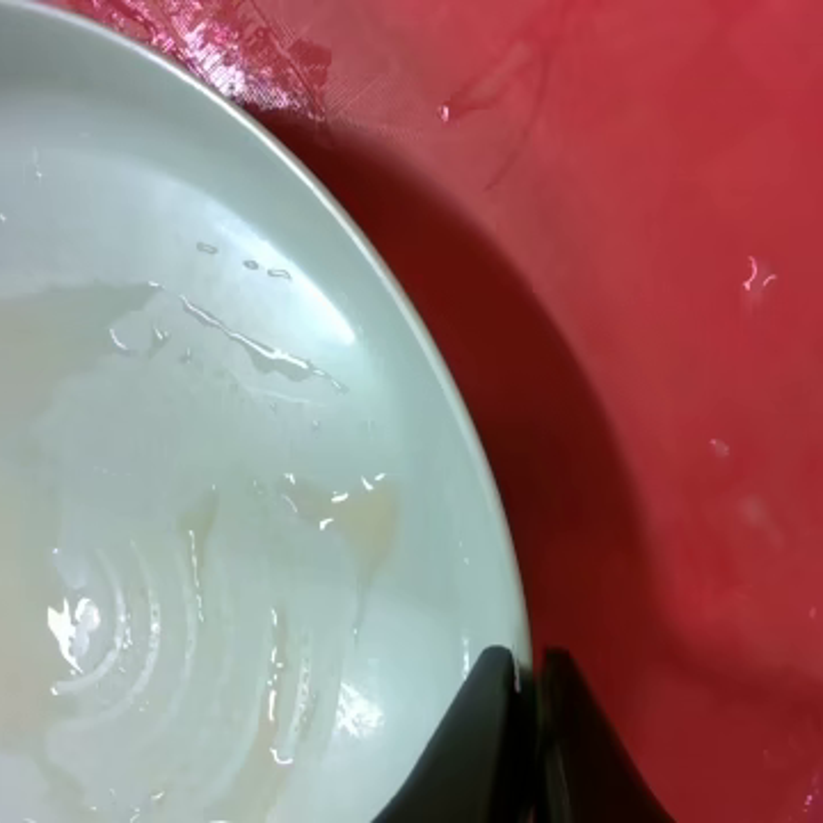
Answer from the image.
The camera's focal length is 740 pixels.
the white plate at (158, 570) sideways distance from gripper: left 5.9 centimetres
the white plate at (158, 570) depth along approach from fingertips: 2.5 centimetres
